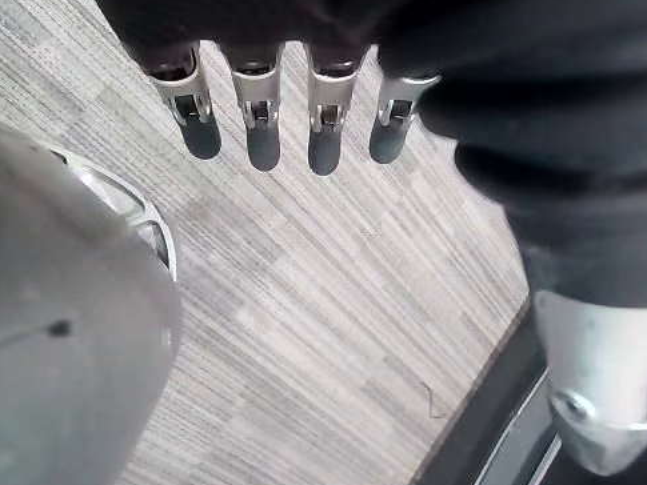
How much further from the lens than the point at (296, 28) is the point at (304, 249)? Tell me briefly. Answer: Estimated 59.4 cm.
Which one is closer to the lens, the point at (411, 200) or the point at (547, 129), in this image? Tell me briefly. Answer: The point at (547, 129), by the look of it.
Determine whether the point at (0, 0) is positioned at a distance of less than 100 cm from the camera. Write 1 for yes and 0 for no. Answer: 1
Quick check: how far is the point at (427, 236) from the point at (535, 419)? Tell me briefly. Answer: ~42.8 cm
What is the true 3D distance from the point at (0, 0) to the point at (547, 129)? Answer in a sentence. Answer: My estimate is 61.0 cm.
